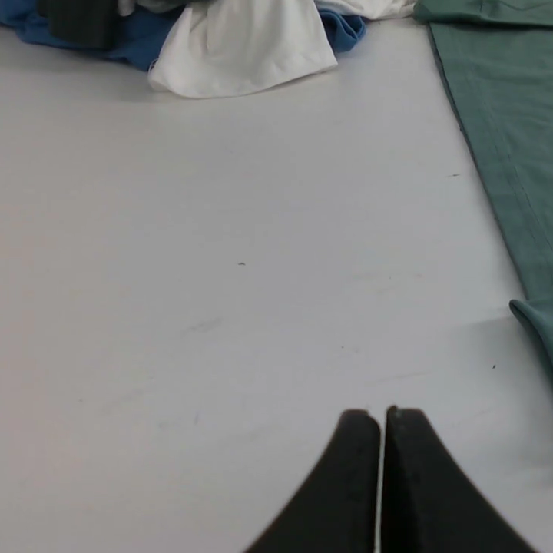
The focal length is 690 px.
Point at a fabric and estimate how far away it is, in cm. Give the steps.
Location: (246, 44)
Endpoints: (161, 52), (327, 42)
Apparent size = √((327 - 161)² + (52 - 42)²) = 166 px
Physical size ≈ 13.3 cm
Distance from the camera = focal length × physical size / apparent size = 690 × 13.3 / 166 = 55.3 cm
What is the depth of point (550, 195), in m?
0.411
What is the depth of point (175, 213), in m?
0.421
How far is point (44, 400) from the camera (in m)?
0.311
